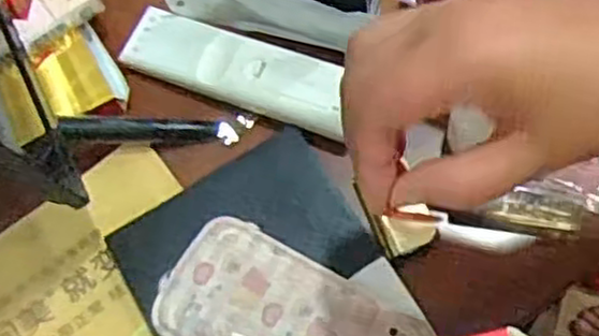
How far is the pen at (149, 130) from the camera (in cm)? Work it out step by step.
Edges: (56, 128), (240, 135)
Real size across the view ≈ 12.5 cm
Size in pixels = sqrt((240 - 56)^2 + (135 - 128)^2) = 184 px
Focal length ≈ 770 px
Distance = focal length * real size / size in pixels = 770 * 12.5 / 184 = 52.3 cm
